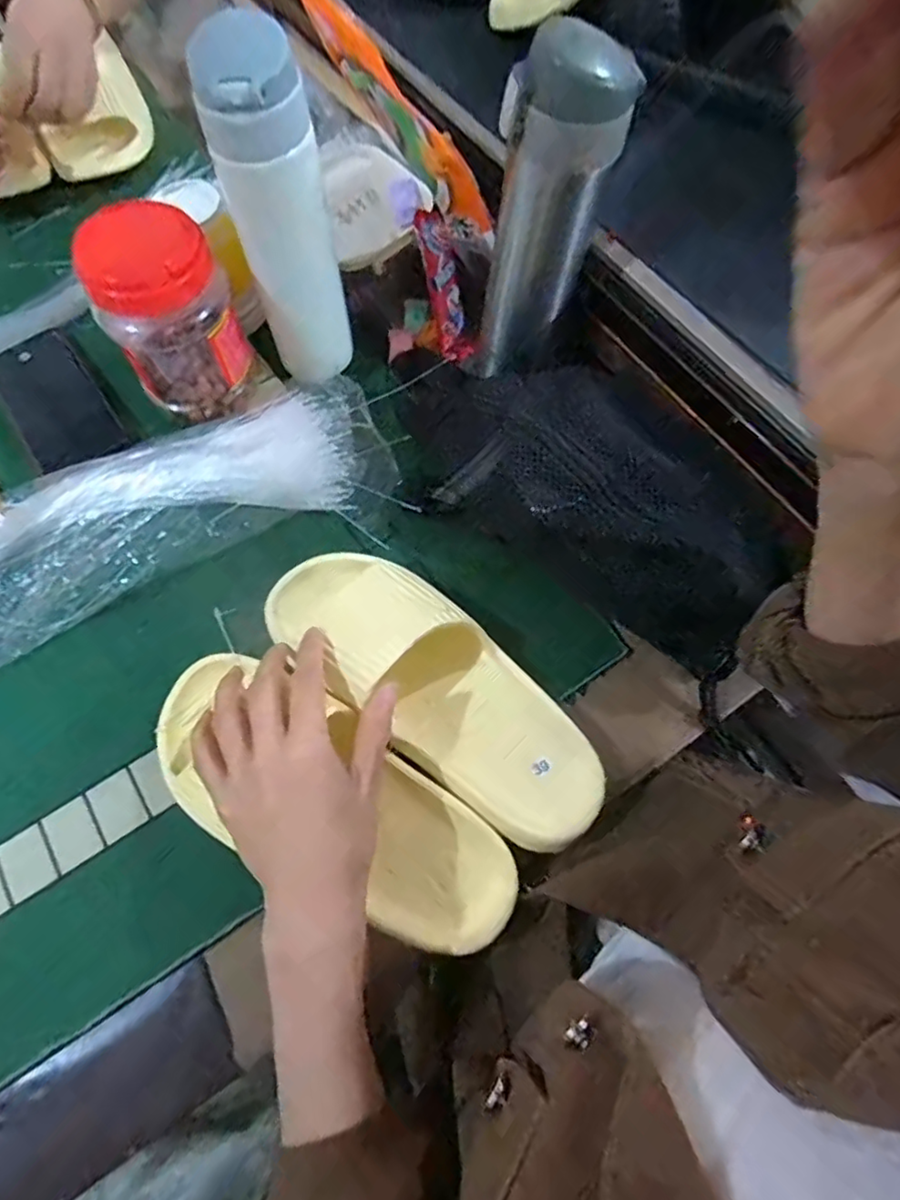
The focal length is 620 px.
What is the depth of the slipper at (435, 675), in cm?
38.2
